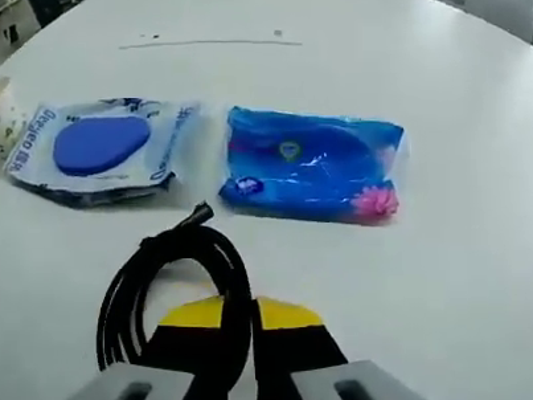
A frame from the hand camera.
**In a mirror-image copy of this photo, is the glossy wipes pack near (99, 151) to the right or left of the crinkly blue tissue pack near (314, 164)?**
Right

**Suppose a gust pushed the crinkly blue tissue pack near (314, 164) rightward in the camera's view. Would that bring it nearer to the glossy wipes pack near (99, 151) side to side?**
No

